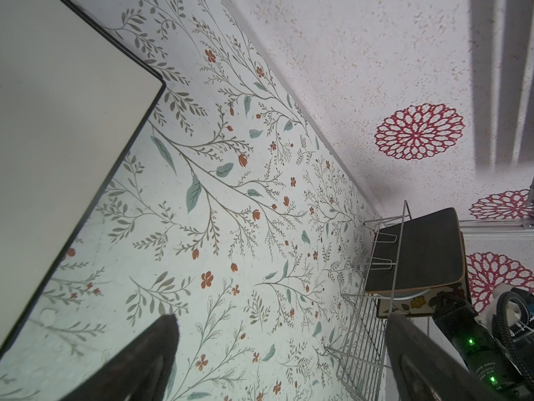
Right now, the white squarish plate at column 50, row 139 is one hundred ninety-four millimetres from the gripper tips.
